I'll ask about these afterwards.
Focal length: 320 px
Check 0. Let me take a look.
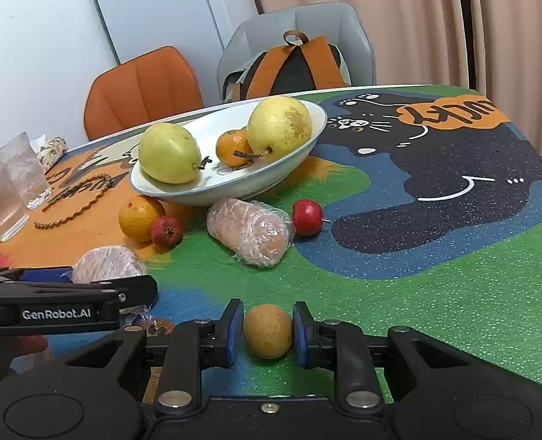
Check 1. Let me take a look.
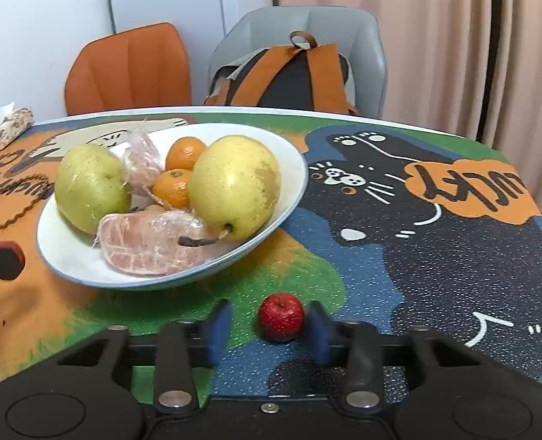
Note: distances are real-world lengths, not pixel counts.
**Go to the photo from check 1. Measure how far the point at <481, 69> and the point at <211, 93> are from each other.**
Approximately 45.1 in.

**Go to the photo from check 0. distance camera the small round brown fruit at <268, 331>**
Approximately 5.1 in.

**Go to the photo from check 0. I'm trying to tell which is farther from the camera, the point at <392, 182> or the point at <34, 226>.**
The point at <34, 226>.

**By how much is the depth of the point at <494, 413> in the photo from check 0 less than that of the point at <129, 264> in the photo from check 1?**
5.5 in.

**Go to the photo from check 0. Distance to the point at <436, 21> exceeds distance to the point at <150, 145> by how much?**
Approximately 32.4 in.

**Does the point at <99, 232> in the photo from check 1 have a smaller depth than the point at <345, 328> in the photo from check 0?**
No.

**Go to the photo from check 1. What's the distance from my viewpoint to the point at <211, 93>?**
Approximately 30.8 in.

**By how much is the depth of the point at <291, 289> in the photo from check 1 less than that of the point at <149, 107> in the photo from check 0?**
37.1 in.

